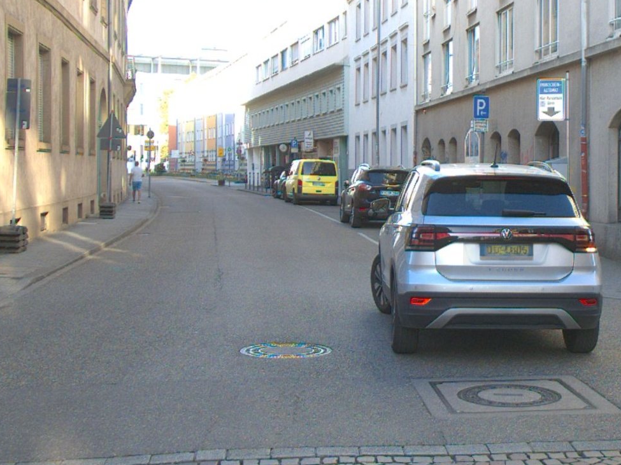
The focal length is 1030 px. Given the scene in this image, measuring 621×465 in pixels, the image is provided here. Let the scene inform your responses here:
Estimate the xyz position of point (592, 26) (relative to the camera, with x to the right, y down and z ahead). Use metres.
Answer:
(5.13, -3.58, 18.24)

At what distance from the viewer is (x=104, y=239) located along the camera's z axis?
23244 mm

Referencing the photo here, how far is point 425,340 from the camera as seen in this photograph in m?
9.09

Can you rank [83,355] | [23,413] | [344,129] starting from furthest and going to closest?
[344,129], [83,355], [23,413]

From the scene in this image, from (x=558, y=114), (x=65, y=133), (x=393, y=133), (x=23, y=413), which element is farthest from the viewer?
(x=393, y=133)

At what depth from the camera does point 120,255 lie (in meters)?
19.6

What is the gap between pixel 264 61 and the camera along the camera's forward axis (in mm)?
78458

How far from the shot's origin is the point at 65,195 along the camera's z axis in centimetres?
2639

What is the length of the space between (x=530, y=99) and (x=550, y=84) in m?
3.34

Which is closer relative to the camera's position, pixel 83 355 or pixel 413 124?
pixel 83 355

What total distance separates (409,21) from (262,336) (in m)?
29.5

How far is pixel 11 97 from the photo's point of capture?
19216 millimetres

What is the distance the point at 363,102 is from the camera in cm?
4790

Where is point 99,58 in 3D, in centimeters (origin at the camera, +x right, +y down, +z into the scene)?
(-668, -532, 3345)

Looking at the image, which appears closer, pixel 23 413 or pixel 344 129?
pixel 23 413

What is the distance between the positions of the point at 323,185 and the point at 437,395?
36.4 meters

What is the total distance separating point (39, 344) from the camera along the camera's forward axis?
31.8ft

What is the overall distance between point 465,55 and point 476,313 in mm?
21626

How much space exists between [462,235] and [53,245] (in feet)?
47.7

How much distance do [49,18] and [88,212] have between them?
827 cm

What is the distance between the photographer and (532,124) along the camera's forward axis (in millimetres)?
22181

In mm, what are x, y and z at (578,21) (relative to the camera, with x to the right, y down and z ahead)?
(5073, -3831, 19014)
